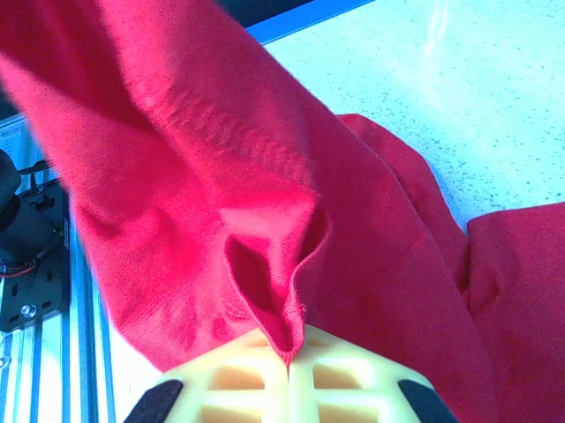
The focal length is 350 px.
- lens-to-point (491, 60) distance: 439 millimetres.
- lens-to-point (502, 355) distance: 239 millimetres.
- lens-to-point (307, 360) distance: 70 millimetres.
